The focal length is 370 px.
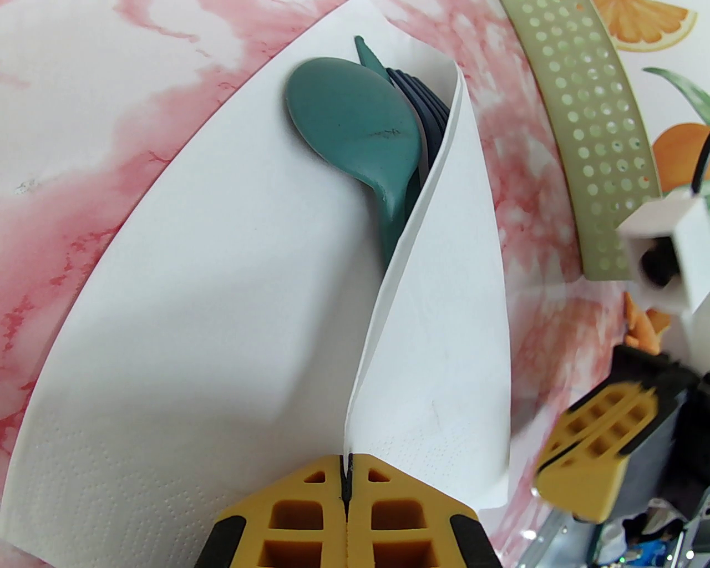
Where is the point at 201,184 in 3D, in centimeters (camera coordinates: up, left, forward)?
(2.2, 3.2, 7.6)

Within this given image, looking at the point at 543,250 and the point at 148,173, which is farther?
the point at 543,250

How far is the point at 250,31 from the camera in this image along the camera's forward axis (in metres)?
0.083

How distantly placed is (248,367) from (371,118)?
6.9cm

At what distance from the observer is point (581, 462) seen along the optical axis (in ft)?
0.360

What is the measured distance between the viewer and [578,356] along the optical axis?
0.255 m

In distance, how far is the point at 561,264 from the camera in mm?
225

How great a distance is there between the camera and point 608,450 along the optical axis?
105 millimetres

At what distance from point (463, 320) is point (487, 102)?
0.122 m

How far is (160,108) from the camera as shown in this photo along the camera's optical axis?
0.069 metres

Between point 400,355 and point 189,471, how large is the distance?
0.065 meters

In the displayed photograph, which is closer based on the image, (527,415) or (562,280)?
(527,415)

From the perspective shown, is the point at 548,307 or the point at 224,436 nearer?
the point at 224,436

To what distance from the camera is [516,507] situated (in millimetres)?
182

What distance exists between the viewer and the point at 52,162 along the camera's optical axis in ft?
0.176

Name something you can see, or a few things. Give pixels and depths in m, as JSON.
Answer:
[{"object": "spoon", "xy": [349, 117], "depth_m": 0.090}, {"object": "paper napkin", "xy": [195, 332], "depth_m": 0.074}, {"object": "darker fork", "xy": [429, 105], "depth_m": 0.112}]

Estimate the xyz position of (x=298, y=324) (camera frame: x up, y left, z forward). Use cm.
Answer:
(-0.9, 1.1, 9.1)

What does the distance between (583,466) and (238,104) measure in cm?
16.6
